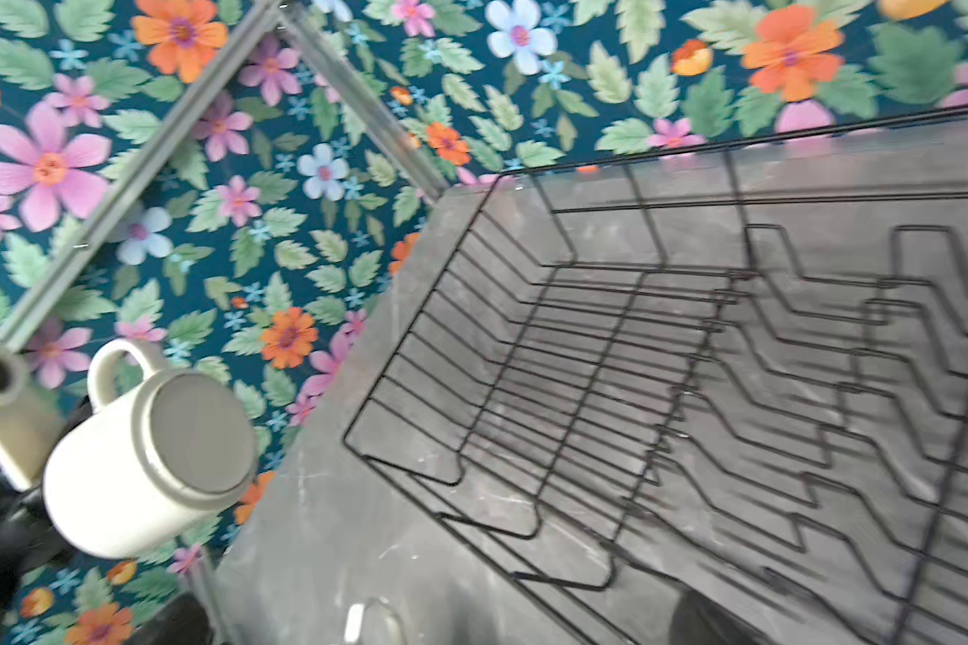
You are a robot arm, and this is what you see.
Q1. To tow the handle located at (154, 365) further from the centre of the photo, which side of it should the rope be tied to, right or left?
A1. left

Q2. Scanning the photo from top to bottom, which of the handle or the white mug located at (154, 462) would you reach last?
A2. the white mug

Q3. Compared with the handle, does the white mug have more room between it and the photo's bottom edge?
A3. no

